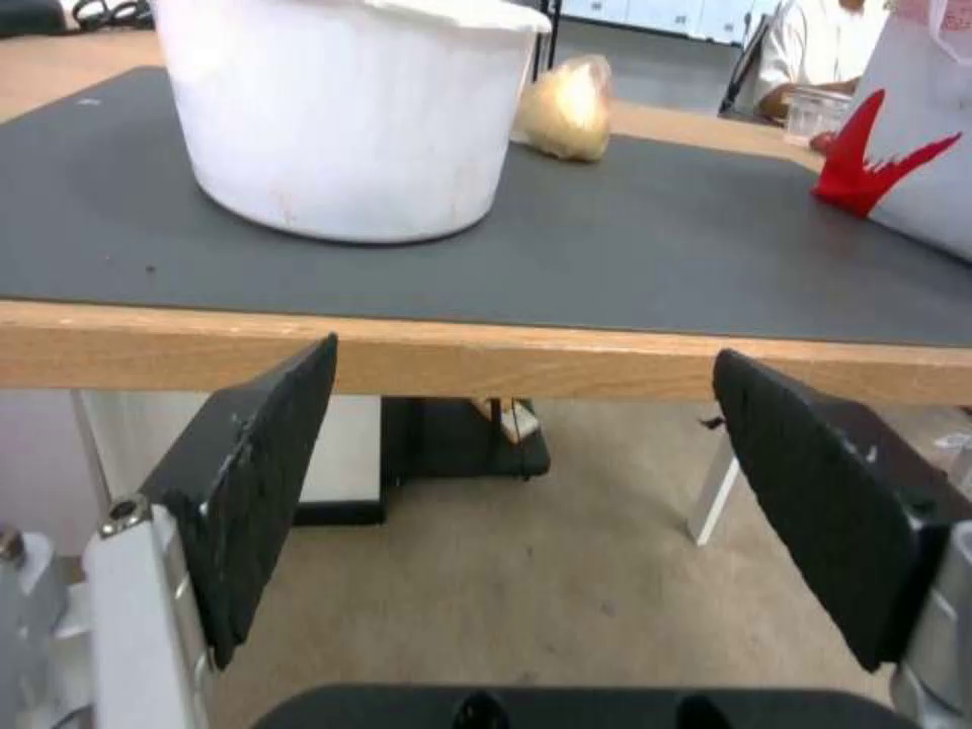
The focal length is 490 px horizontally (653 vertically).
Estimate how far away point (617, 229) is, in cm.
36.1
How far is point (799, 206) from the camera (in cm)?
49.7
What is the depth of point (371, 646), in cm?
95.5
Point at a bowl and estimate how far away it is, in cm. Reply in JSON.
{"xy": [344, 109], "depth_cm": 23.2}
